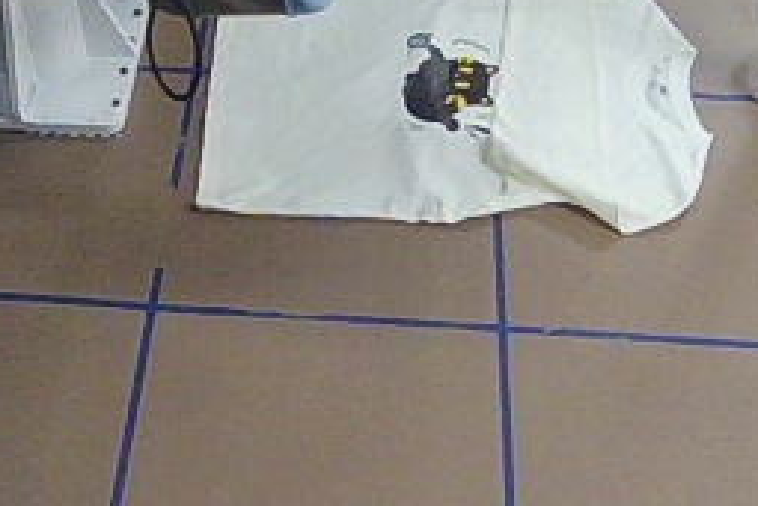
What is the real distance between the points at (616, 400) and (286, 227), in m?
0.43
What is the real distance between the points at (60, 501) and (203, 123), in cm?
55.2
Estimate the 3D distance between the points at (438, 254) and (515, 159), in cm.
17.1
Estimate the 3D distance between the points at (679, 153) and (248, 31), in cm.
59.9
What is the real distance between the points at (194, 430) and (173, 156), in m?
0.41
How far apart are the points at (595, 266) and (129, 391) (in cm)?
56.1
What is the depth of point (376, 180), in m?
1.36
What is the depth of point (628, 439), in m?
1.16
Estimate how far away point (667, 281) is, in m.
1.28
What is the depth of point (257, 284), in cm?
127.2
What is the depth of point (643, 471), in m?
1.13
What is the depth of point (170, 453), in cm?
114.4
